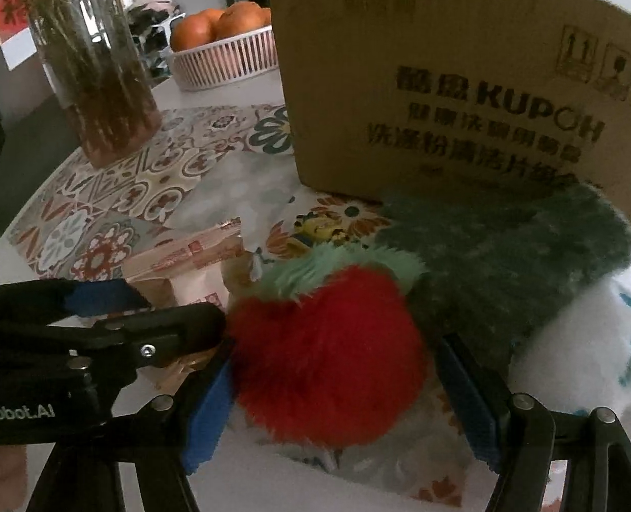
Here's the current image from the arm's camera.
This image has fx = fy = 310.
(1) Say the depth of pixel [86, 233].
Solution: about 245 millimeters
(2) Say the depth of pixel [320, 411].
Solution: about 88 millimeters
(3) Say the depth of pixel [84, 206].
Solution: about 277 millimeters
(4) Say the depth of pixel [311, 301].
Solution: about 98 millimeters
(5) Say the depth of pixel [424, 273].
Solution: about 125 millimeters
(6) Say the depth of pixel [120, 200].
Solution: about 265 millimeters
